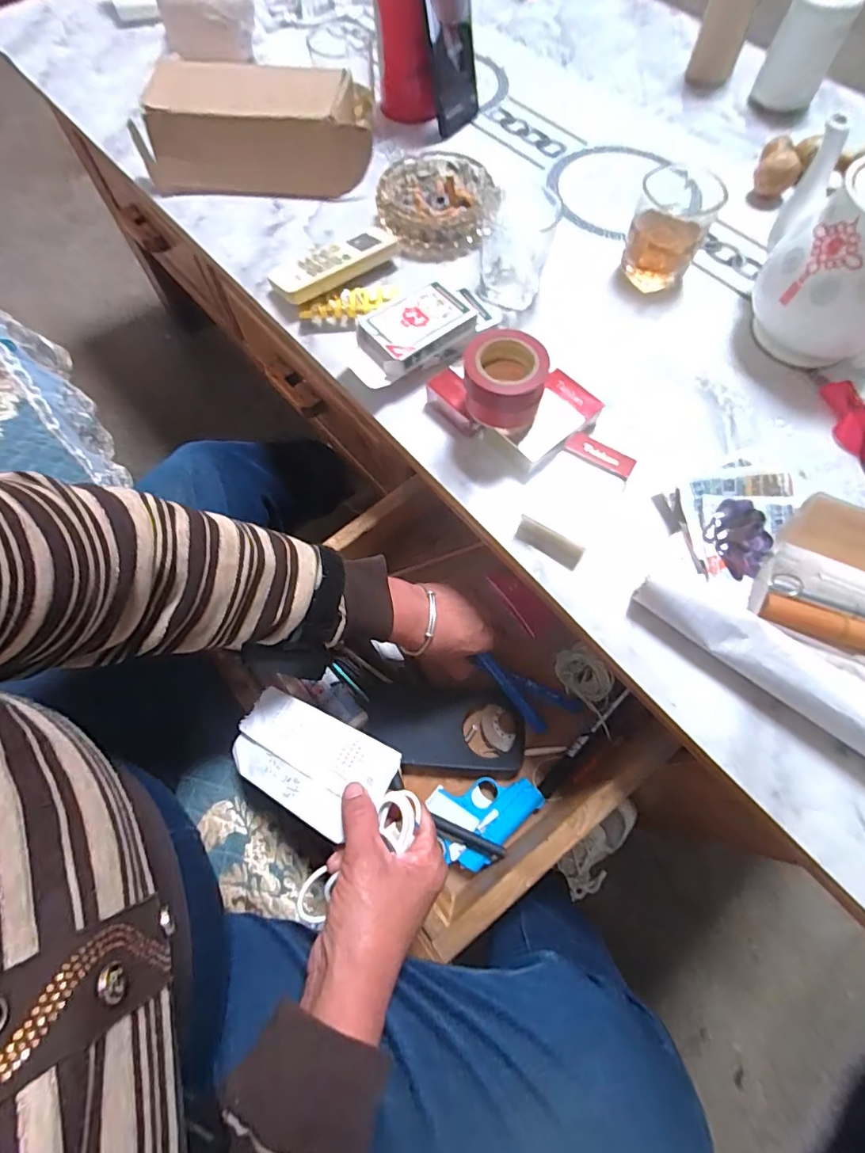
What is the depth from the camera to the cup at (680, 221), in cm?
49.3
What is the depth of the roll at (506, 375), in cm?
39.0
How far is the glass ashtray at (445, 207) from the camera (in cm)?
53.1
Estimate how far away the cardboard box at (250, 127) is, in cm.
54.5
